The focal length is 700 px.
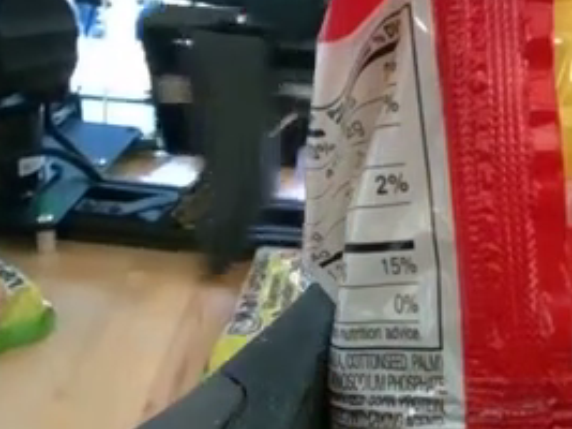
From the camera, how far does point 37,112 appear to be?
515 millimetres

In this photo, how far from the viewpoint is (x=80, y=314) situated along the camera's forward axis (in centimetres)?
45.0

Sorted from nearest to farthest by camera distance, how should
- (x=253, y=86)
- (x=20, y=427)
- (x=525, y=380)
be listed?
(x=525, y=380) < (x=253, y=86) < (x=20, y=427)

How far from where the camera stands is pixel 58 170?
0.566 meters

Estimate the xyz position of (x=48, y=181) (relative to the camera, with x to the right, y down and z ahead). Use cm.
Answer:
(-18.0, -2.6, 55.1)

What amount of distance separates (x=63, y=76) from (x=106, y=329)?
18.5cm

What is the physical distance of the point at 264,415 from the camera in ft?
0.217

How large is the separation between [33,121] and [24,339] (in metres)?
0.174

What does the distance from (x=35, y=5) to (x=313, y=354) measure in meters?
0.456

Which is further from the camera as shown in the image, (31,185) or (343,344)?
(31,185)

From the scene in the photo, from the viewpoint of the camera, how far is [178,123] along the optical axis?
0.255 meters

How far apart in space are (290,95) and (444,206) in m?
0.169

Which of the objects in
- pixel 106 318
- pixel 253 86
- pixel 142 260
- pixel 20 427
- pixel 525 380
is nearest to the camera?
pixel 525 380

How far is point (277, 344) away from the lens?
8.2 cm

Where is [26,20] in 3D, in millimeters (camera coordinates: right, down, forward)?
(-171, -129, 474)

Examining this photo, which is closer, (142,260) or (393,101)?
(393,101)

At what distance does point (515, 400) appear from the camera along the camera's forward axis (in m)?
0.073

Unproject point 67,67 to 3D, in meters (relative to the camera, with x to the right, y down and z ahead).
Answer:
(-0.152, -0.103, 0.500)

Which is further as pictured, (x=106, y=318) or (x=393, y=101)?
(x=106, y=318)

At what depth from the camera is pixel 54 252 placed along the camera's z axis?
0.514 meters

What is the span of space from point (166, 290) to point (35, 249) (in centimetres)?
10.6

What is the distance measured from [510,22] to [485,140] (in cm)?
1.3

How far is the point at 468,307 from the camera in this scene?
75 mm
